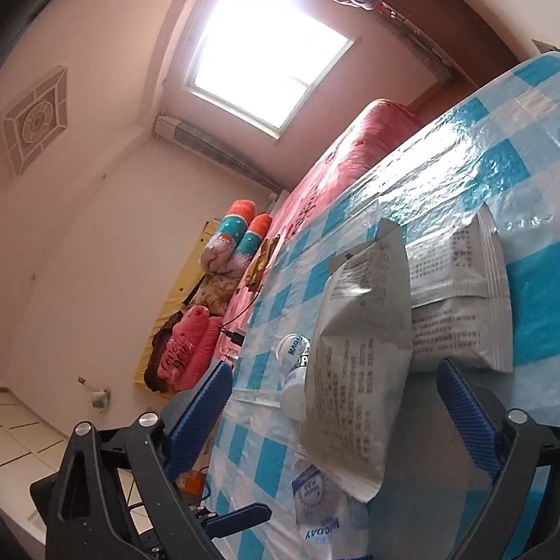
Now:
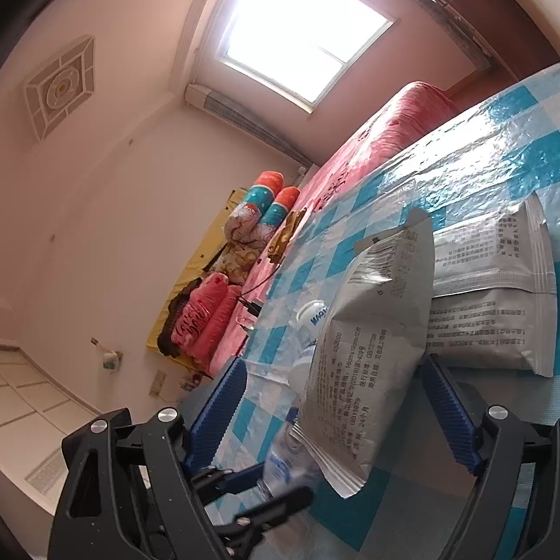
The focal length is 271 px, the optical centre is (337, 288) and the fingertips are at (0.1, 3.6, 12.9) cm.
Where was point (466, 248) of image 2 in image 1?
[423, 264]
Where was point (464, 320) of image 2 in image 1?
[424, 329]
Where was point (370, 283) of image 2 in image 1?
[351, 297]
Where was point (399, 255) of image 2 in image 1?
[375, 265]
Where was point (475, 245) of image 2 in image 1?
[431, 259]
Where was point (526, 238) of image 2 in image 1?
[478, 247]
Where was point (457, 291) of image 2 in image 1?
[417, 304]
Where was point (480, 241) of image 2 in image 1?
[435, 255]
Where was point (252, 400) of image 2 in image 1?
[244, 425]
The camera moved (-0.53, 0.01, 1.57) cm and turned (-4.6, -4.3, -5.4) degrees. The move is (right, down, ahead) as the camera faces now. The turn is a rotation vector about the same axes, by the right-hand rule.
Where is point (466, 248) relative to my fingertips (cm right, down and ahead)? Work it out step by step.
Match in image 1: (423, 264)
Lens distortion: too large to triangulate
Estimated depth ≈ 13.1 cm
Right of the camera ≈ 6.9 cm
Down from the camera ≈ -2.1 cm
From the fingertips = (right, down, depth) - fingertips = (6.9, -2.1, 13.1) - (0.1, 3.6, 12.9) = (6.8, -5.7, 0.2) cm
If I closed now, would that point be between the fingertips? no
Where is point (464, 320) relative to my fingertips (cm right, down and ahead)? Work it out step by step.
Match in image 1: (424, 329)
Lens distortion: too large to triangulate
Estimated depth ≈ 11.3 cm
Right of the camera ≈ 5.8 cm
Down from the camera ≈ 1.5 cm
From the fingertips = (right, down, depth) - fingertips = (5.8, 1.5, 11.3) - (0.1, 3.6, 12.9) = (5.7, -2.1, -1.6) cm
If I closed now, would that point be between the fingertips? no
